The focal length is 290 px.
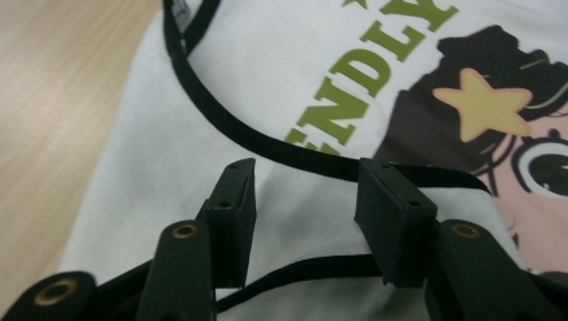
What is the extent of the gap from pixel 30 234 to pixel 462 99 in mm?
204

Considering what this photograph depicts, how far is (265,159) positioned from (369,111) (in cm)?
5.0

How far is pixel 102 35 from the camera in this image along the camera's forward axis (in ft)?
0.540

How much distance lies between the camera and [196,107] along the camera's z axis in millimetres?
143

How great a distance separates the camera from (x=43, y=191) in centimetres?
14.0

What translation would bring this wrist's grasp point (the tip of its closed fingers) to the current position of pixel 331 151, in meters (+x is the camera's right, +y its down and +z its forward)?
(0.011, -0.011, 0.010)

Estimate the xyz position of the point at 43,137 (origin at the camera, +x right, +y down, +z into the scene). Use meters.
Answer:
(-0.124, -0.012, 0.149)

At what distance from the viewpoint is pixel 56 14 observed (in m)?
0.174

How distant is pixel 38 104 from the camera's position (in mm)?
155

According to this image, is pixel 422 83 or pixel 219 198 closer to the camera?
pixel 219 198

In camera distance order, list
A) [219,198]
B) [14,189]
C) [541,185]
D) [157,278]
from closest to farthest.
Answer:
[157,278]
[219,198]
[541,185]
[14,189]

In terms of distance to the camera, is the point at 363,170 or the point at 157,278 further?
the point at 363,170

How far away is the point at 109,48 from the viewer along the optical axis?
0.529 feet

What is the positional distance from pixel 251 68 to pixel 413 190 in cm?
10.2

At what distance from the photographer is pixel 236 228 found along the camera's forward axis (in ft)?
0.235

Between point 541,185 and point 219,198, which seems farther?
point 541,185

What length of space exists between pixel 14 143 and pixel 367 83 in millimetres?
181

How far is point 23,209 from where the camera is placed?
0.453 feet

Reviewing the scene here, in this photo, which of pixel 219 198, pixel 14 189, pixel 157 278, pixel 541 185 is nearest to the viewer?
pixel 157 278

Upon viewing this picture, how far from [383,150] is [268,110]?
2.18 inches

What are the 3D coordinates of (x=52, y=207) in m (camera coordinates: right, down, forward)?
(-0.109, 0.022, 0.137)

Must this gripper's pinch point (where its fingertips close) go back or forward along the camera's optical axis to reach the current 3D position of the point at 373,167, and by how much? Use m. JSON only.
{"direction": "back", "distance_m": 0.021}

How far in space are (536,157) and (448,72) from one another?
0.049 metres

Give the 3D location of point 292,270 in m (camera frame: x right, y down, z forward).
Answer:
(0.003, 0.037, 0.097)

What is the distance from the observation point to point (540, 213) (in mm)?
108

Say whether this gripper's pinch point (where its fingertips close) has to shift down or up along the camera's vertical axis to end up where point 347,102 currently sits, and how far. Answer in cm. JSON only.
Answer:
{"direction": "up", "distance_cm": 3.4}

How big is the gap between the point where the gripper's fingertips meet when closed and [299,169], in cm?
1.2
